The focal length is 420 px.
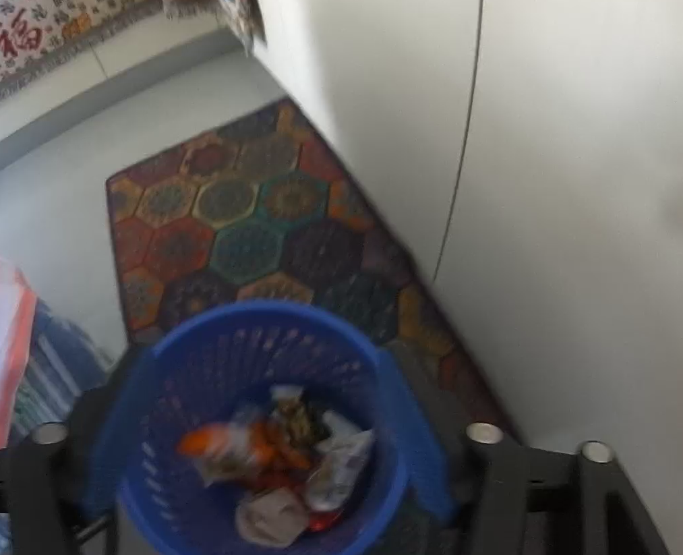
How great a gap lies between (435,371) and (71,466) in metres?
0.55

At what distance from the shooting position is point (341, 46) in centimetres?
43.7

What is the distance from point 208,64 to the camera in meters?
0.98

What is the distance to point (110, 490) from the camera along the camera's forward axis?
0.226ft

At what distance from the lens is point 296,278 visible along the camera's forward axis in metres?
0.65

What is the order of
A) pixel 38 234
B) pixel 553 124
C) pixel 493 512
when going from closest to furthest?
pixel 493 512 → pixel 553 124 → pixel 38 234

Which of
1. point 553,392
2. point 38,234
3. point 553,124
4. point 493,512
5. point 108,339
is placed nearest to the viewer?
point 493,512

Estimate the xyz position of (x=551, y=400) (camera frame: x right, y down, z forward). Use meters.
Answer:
(0.238, 0.137, 0.406)

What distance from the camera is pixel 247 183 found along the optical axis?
0.76 metres

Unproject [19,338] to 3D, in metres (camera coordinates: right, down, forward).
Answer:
(-0.266, 0.059, 0.270)

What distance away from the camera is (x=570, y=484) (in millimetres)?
71

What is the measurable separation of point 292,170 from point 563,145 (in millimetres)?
589

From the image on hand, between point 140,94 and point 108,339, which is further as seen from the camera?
point 140,94

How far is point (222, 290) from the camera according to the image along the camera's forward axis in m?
0.65

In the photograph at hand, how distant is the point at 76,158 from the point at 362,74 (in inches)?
30.79

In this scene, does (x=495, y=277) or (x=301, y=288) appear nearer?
(x=495, y=277)

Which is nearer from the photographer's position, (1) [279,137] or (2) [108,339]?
(2) [108,339]

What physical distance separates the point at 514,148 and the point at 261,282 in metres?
0.46

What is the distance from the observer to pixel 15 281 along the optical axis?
288 mm

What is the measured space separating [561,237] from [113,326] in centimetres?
64.6

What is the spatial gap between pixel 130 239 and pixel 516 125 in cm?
68.2

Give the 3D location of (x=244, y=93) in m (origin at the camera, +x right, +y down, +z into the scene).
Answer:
(-0.222, -0.442, 0.907)

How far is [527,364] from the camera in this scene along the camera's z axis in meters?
0.42
